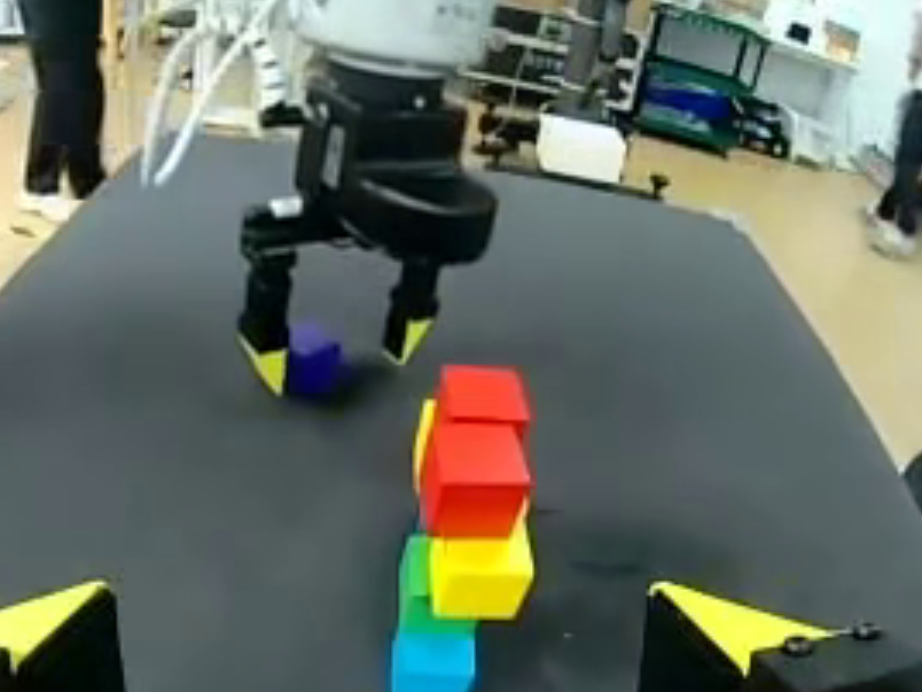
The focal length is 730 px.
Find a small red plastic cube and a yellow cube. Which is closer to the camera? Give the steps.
Small red plastic cube: at (473, 390), depth ≈ 26.7 cm
Yellow cube: at (479, 573), depth ≈ 23.9 cm
Depths: 23.9 < 26.7
Answer: yellow cube
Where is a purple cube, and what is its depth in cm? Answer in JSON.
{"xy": [311, 349], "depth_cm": 42.6}
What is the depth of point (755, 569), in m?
0.36
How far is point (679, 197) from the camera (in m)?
3.04
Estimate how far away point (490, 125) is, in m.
3.20
